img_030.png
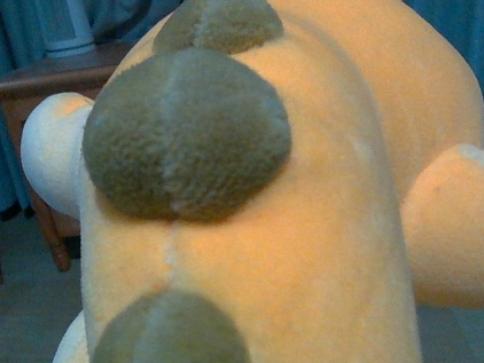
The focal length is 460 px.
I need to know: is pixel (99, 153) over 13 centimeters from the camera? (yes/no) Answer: no
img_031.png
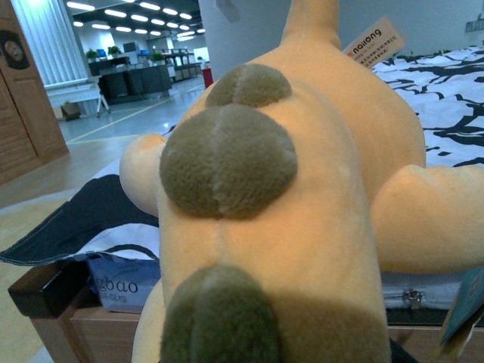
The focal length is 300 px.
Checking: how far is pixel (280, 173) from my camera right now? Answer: about 6.9 centimeters
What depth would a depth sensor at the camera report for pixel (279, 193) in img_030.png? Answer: about 6.5 centimeters
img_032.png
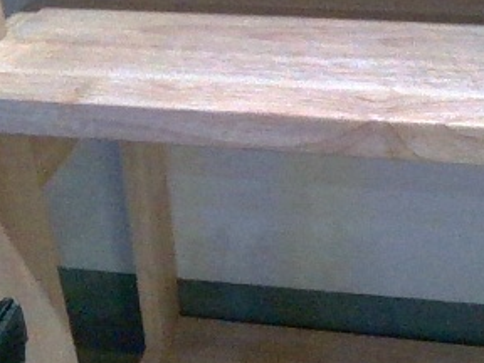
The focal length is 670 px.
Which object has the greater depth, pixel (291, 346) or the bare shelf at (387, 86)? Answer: pixel (291, 346)
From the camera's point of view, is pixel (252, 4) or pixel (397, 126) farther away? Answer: pixel (252, 4)
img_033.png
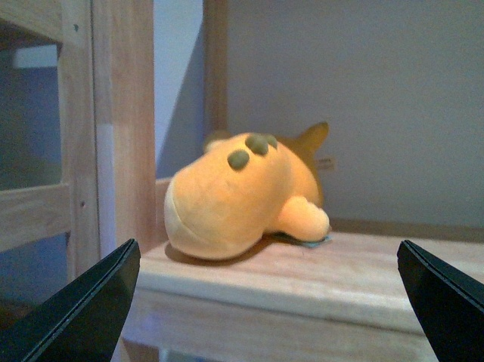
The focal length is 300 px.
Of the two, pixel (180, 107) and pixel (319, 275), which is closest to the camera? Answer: pixel (319, 275)
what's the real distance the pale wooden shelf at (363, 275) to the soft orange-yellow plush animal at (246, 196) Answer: about 12.2 centimeters
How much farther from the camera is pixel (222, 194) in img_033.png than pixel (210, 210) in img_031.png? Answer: 19.6 centimeters
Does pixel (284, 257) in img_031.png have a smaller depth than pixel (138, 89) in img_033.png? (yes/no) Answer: yes
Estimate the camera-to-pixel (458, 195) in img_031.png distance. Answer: about 10.5 centimeters
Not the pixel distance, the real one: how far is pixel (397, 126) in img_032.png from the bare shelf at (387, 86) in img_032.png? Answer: about 2.9 centimeters
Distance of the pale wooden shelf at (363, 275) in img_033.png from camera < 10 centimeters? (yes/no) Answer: no
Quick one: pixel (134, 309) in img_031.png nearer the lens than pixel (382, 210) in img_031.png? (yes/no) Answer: no
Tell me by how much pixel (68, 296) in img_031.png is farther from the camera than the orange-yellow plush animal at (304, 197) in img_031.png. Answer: about 25.8 centimeters
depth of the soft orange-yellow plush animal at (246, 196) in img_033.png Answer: about 27.1 centimeters
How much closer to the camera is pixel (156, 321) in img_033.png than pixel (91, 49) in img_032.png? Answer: 4.5 centimeters
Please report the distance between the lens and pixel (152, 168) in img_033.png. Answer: about 31.5 centimeters
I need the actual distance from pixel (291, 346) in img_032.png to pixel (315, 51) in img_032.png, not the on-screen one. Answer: about 46.9 centimeters
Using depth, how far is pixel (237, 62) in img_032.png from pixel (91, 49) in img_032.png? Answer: about 7.0 centimeters
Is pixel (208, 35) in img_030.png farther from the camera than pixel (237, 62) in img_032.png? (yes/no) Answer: no
